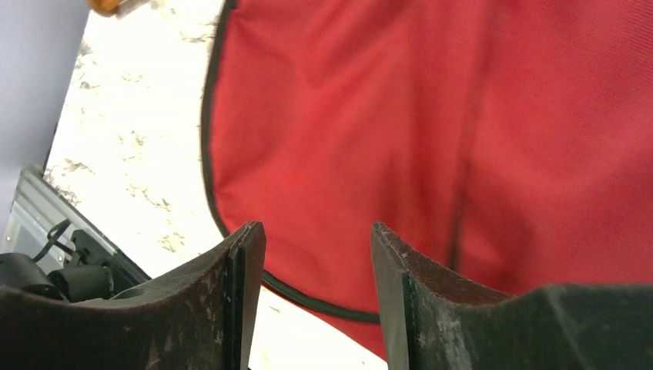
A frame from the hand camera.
how far away is the point at x=291, y=346 from the camera in this shot
(in centimetres)
Answer: 34.7 centimetres.
how far away is the point at x=352, y=209 from the camera in this shot
(in centimetres)
Answer: 25.8 centimetres.
how far away is the point at x=405, y=271 from the camera in this shot
(in centimetres)
Answer: 8.7 centimetres.
how far away is the point at x=162, y=25 from the camera in this shot
(in centimetres)
Answer: 43.6 centimetres.
how far away is the point at x=57, y=297 from the camera in this shot
(in centimetres)
Answer: 38.3 centimetres.
how far away is the point at x=305, y=112 from the camera in this shot
(in centimetres)
Answer: 27.0 centimetres.
How far off is the point at x=127, y=282 from whoever took this picture in centimetres?
Answer: 44.7 centimetres.
how far is it the point at x=291, y=346 to the point at x=127, y=282
(in centimetres)
Answer: 25.6 centimetres.
